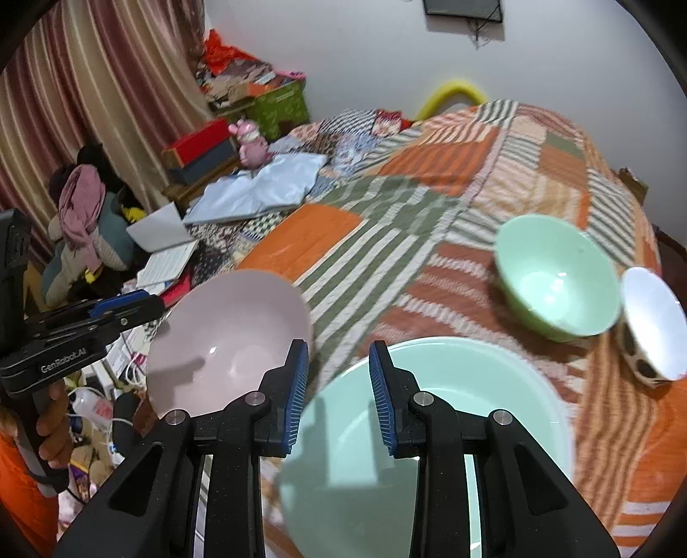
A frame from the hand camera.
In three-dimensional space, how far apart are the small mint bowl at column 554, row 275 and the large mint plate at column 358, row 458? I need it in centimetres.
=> 25.9 centimetres
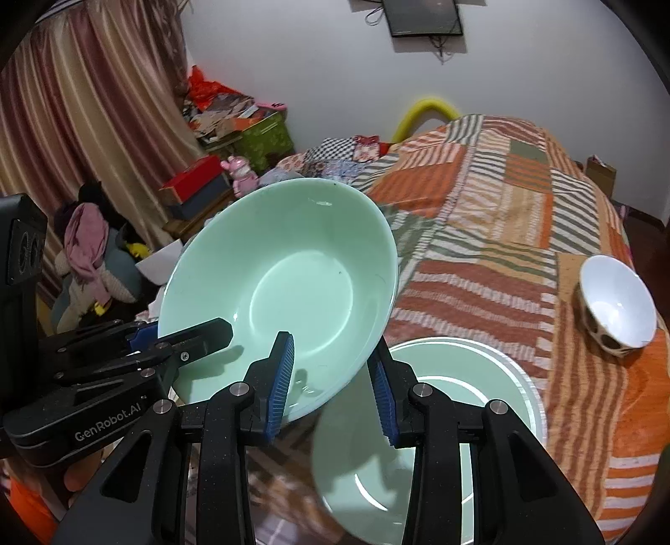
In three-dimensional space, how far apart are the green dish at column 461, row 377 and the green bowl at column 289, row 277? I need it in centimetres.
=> 17.0 centimetres
